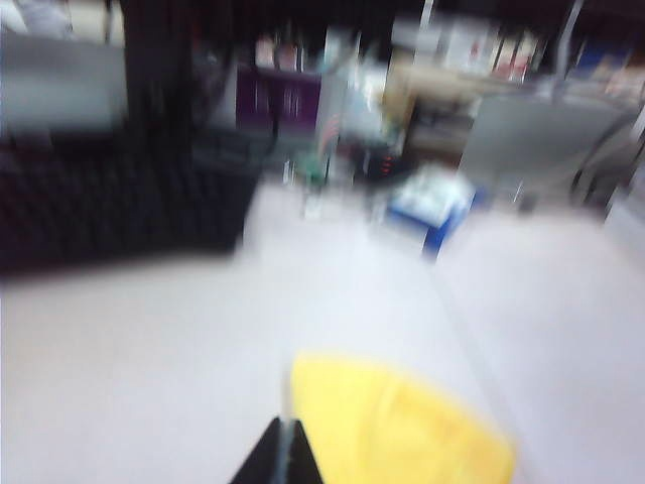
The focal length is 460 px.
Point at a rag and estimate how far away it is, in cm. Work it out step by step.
Location: (393, 429)
Opposite edges: (296, 418), (477, 418)
Size in pixels = 477 - 296 = 181 px
Actual size: about 12.6 cm
Distance from the camera = focal length * actual size / size in pixels = 460 * 12.6 / 181 = 32.0 cm
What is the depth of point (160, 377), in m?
0.36
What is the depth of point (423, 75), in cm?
77.5
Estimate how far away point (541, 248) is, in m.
0.62
